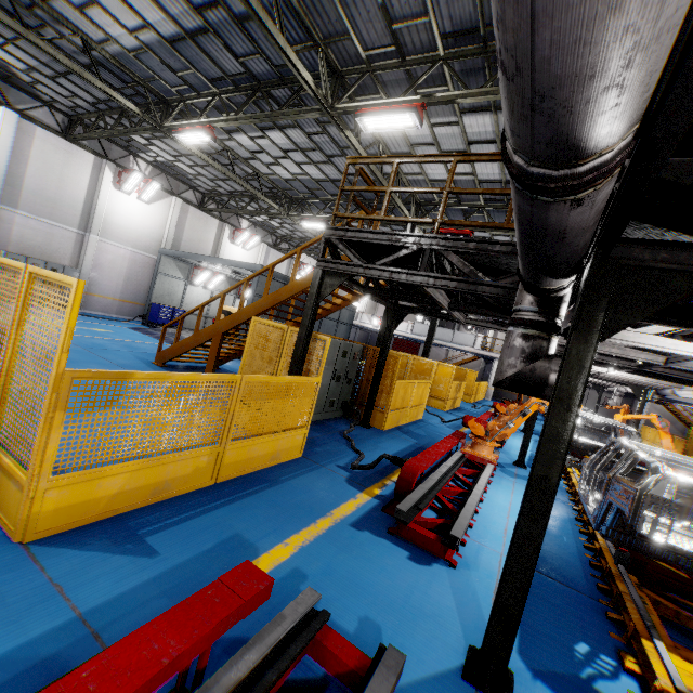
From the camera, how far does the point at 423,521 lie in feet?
15.6

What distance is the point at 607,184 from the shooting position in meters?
1.61

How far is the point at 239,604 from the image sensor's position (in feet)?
6.91

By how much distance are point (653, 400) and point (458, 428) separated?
8588 mm

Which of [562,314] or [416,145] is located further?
[416,145]

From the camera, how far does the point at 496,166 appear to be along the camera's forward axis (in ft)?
38.5

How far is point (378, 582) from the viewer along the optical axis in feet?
11.6

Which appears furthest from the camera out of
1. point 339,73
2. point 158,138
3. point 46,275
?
point 158,138

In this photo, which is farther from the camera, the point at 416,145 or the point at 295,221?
the point at 295,221

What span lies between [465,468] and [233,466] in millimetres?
5726

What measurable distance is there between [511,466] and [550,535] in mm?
4087

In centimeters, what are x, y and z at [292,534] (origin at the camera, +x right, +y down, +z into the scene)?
(-61, 215, 397)

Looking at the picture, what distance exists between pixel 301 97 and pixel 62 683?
1311cm

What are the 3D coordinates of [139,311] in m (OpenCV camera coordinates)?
(-12.77, -2.17, 21.34)

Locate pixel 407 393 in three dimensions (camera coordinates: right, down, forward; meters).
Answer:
(1.97, 1.51, 11.14)

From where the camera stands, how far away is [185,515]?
12.5 feet

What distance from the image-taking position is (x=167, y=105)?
1285 cm

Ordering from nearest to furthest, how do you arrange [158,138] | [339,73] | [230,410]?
[230,410] → [339,73] → [158,138]

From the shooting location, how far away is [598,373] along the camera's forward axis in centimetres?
1405

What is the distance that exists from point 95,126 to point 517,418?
66.9 ft

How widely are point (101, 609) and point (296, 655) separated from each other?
1478 millimetres

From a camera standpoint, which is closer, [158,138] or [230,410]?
[230,410]

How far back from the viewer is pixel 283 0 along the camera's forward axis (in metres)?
7.68
